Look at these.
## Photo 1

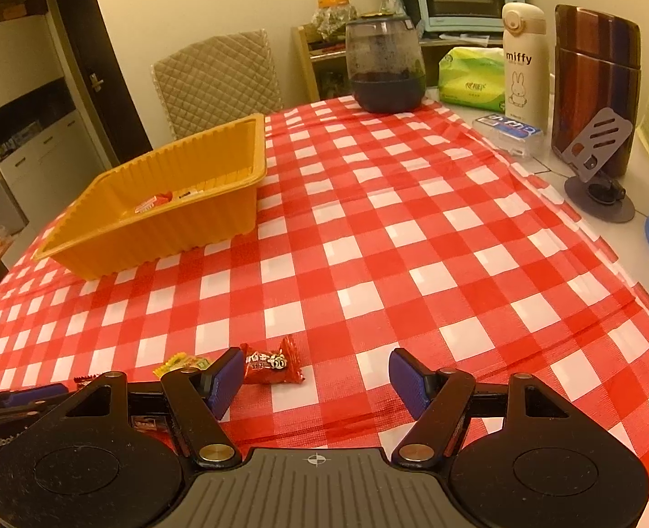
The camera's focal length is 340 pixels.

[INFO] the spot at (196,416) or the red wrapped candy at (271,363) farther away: the red wrapped candy at (271,363)
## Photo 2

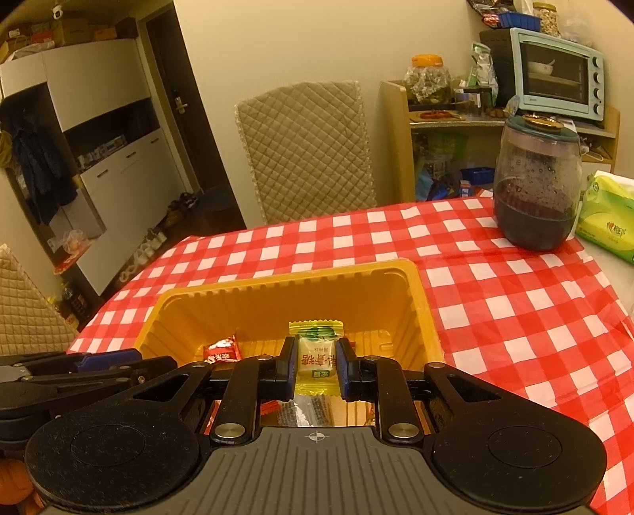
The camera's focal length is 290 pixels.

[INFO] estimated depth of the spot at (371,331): 29.1cm
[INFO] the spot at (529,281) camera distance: 28.5cm
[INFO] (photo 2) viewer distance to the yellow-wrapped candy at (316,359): 14.0cm
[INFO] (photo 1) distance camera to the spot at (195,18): 104.1cm
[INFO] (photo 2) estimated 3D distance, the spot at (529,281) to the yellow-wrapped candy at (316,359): 29.3cm
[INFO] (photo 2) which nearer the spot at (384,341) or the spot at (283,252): the spot at (384,341)
